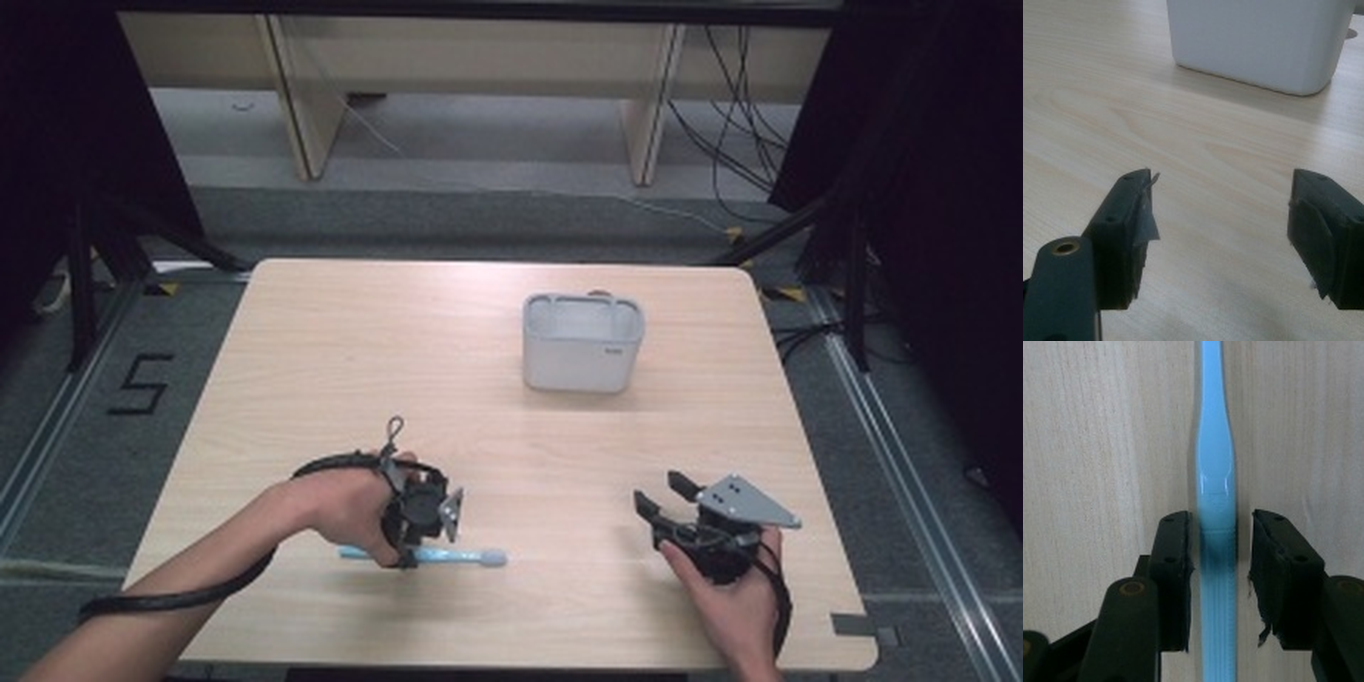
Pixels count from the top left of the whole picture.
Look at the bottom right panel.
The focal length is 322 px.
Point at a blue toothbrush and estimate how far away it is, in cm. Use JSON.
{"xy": [1215, 484], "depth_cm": 10.1}
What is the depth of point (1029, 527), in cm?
11.4
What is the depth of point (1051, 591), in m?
0.120
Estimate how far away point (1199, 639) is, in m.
0.109
